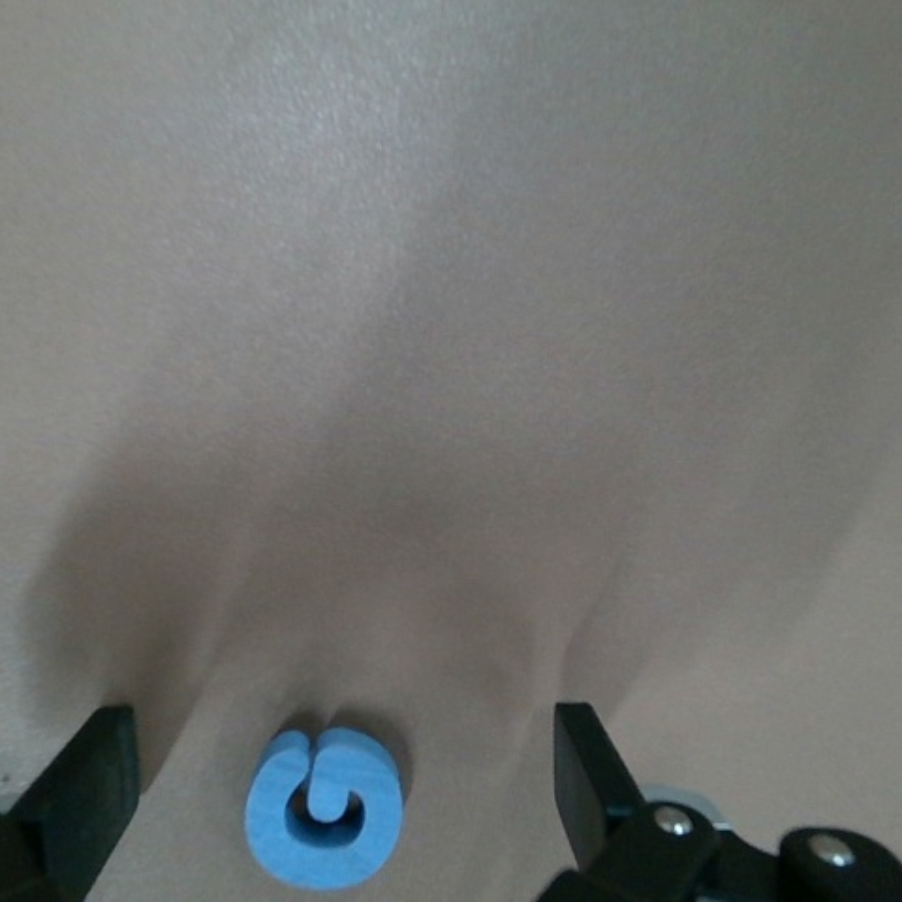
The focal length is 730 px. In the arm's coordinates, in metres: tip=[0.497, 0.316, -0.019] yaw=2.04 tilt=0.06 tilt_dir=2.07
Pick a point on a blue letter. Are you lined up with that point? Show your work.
Blue letter: pixel (324, 808)
Going straight down, the gripper lands at: (345, 718)
Gap right in the image: about -0.004 m
Gap up in the image: about -0.008 m
Image right, in the arm's axes = (cos(yaw), sin(yaw)) = (cos(2.04), sin(2.04)) = (-0.452, 0.892)
Image up, in the arm's axes = (-sin(yaw), cos(yaw)) = (-0.892, -0.452)
Move = gap right * image right + gap up * image up = -0.004 * (-0.452, 0.892) + (-0.008) * (-0.892, -0.452) = (0.009, 0.000) m
Target = tip + move = (0.497, 0.316) + (0.009, 0.000) = (0.506, 0.316) m
Length of the move = sqrt(0.009^2 + 0.000^2) = 0.009 m
Lined up (within 0.02 m)? 0.009 < 0.02, so yes
